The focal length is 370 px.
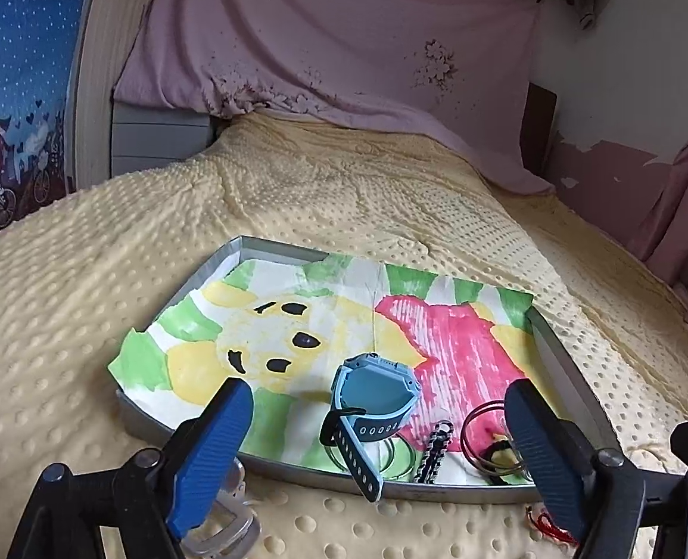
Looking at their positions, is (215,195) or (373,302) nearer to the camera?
(373,302)

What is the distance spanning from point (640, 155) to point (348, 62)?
3.957 feet

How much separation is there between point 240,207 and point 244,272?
0.539ft

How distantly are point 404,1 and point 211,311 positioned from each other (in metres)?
1.633

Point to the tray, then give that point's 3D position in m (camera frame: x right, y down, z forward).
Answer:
(570, 376), at (0.214, 0.093, 0.293)

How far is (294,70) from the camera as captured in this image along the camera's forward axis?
120.2cm

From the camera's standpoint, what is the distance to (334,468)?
0.199 meters

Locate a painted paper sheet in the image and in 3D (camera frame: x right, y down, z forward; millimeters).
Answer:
[445,347], at (97, 65, 340)

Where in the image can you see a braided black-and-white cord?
(436, 451)

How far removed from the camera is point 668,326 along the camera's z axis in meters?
0.599

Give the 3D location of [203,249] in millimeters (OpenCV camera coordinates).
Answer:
(-154, -33, 381)

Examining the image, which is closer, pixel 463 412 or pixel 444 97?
pixel 463 412

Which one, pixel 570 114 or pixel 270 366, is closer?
pixel 270 366

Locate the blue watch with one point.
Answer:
[370, 406]

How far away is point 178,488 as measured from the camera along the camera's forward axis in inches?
2.52

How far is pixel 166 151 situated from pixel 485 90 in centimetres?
136.2

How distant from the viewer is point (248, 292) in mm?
347

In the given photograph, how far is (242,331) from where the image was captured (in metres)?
0.295

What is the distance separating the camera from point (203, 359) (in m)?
0.252

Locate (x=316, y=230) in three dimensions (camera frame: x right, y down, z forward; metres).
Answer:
(-0.038, -0.066, 0.500)

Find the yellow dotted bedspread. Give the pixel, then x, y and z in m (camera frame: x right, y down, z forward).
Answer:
(326,192), at (-0.034, -0.159, 0.659)

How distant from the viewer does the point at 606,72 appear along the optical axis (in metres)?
1.122
